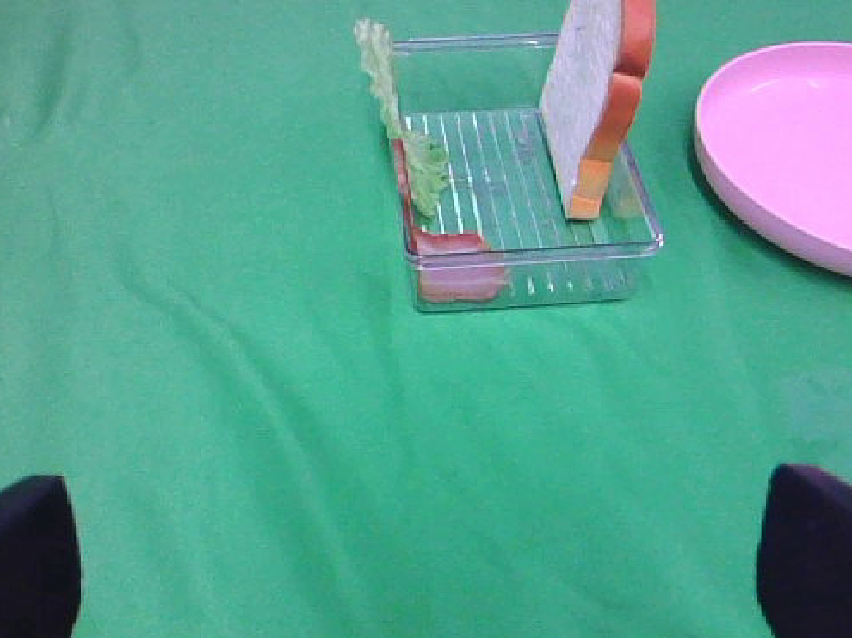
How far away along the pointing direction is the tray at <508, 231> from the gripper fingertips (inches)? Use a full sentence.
The along-axis distance from the fingertips to the tray at <508, 231> works out to 15.0 in.
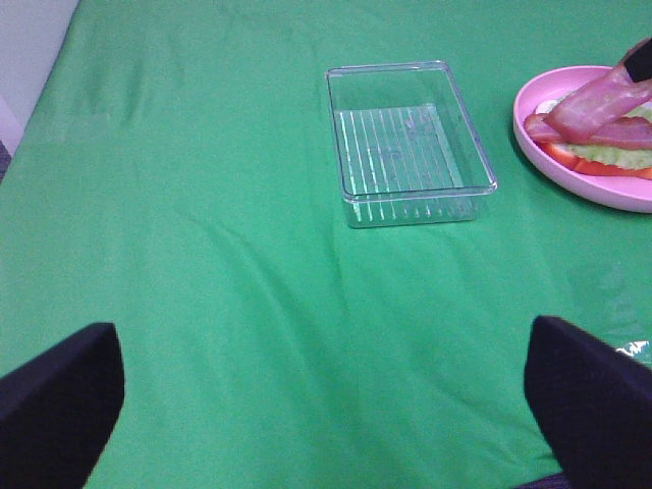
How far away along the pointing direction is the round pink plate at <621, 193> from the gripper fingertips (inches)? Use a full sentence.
The along-axis distance from the fingertips to the round pink plate at <621, 193> works out to 12.7 in.
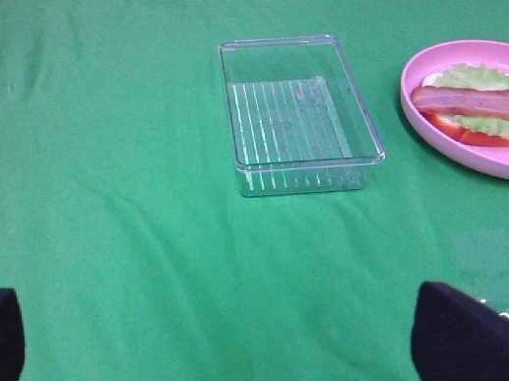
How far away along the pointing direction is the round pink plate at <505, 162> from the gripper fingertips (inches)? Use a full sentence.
The along-axis distance from the fingertips to the round pink plate at <505, 162> works out to 12.7 in.
